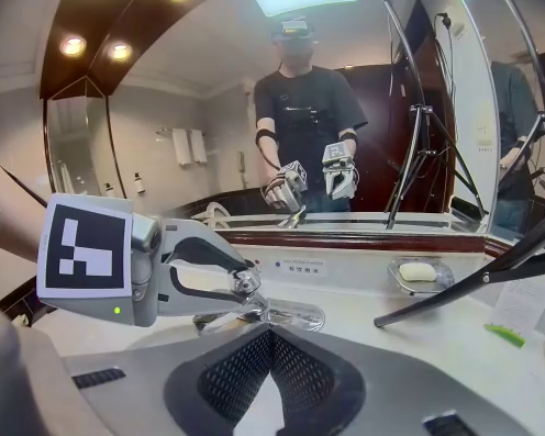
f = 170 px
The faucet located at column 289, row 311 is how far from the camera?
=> Somewhere near 278 mm.
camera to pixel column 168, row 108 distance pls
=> Its depth is about 1408 mm.
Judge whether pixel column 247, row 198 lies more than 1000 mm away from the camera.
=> Yes
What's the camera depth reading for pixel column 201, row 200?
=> Around 1828 mm.
